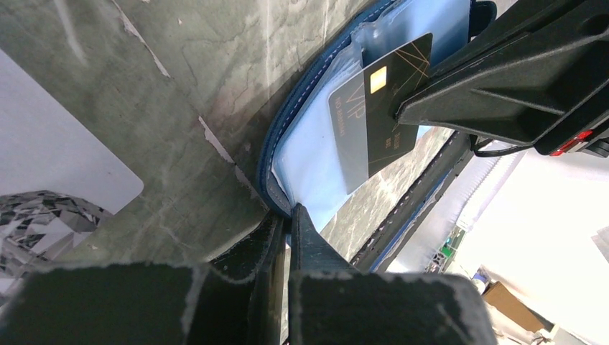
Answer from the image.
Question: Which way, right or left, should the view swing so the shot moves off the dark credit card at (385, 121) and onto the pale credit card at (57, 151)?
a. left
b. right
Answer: a

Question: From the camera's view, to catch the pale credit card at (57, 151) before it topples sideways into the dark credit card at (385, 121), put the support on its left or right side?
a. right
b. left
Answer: a

